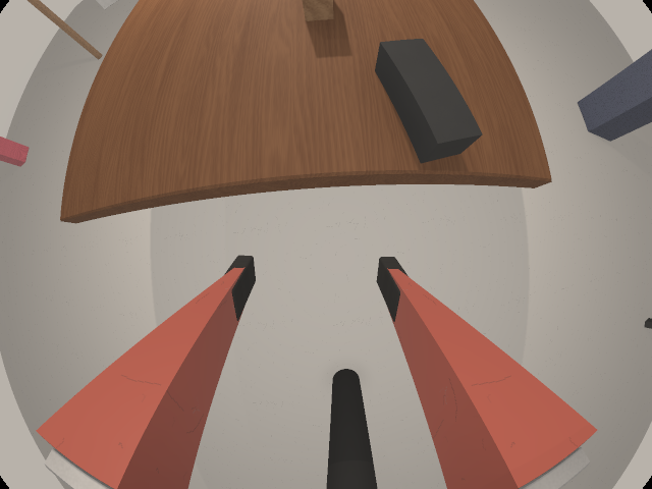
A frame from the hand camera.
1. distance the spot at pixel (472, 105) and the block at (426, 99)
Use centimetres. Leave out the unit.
7.0
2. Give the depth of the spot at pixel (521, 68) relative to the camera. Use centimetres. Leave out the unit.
76.5
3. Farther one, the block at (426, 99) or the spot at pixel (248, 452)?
spot at pixel (248, 452)
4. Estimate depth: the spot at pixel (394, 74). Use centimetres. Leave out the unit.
13.2
